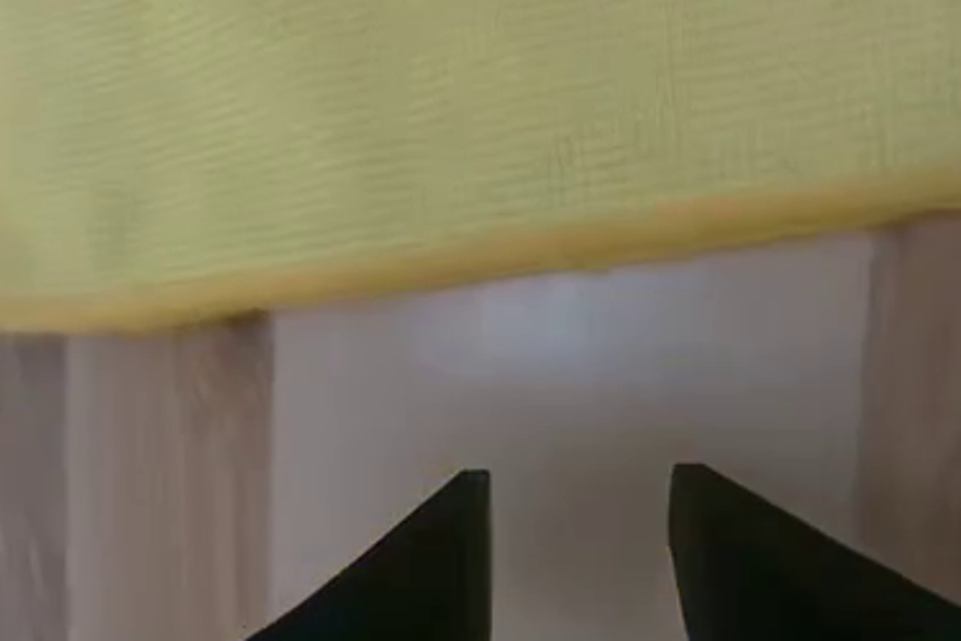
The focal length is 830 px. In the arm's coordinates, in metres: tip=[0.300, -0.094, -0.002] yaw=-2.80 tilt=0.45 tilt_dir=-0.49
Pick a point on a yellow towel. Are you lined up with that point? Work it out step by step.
Yellow towel: at (329, 93)
Where the gripper would land: (586, 495)
Gap right in the image ≈ -0.039 m
Gap up in the image ≈ 0.058 m
Image right, in the arm's axes = (cos(yaw), sin(yaw)) = (cos(-2.80), sin(-2.80)) = (-0.942, -0.335)
Image up, in the arm's axes = (-sin(yaw), cos(yaw)) = (0.335, -0.942)
Move = gap right × image right + gap up × image up = -0.039 × (-0.942, -0.335) + 0.058 × (0.335, -0.942) = (0.056, -0.042) m
Goal = tip + move = (0.300, -0.094) + (0.056, -0.042) = (0.356, -0.136) m
Length of the move = √(0.056² + (-0.042)²) = 0.070 m
Lined up (within 0.02 m)? 0.070 ≥ 0.02, so no
